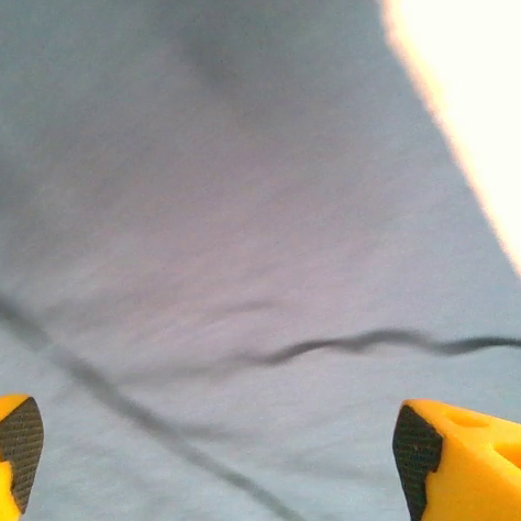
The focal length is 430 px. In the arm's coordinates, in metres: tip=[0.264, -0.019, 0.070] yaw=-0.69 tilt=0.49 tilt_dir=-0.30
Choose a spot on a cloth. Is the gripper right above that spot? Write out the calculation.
Cloth: pixel (204, 179)
Where the gripper would land: (126, 305)
Error right in the picture ≈ 0.031 m
Error up in the picture ≈ 0.044 m
Picture right, in the arm's axes = (cos(yaw), sin(yaw)) = (cos(-0.69), sin(-0.69)) = (0.771, -0.637)
Picture up, in the arm's axes = (-sin(yaw), cos(yaw)) = (0.637, 0.771)
Move = error right × picture right + error up × picture up = 0.031 × (0.771, -0.637) + 0.044 × (0.637, 0.771) = (0.052, 0.014) m
Target = tip + move = (0.264, -0.019) + (0.052, 0.014) = (0.316, -0.005) m
Distance to move = √(0.052² + 0.014²) = 0.054 m
Lined up (within 0.02 m)? 0.054 ≥ 0.02, so no
